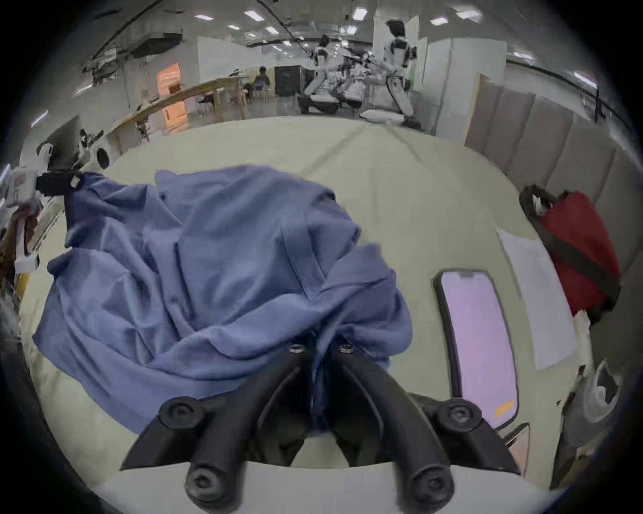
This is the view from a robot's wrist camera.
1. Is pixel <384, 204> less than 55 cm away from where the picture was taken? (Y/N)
Y
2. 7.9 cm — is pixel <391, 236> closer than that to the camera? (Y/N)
N
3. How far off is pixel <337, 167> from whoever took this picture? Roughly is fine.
Close to 28 cm.
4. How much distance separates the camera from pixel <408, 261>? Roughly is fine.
Somewhere near 17 cm.
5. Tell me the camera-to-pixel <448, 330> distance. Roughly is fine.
It's about 12 cm away.
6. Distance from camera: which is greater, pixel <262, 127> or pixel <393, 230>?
Pixel <262, 127> is the farther one.
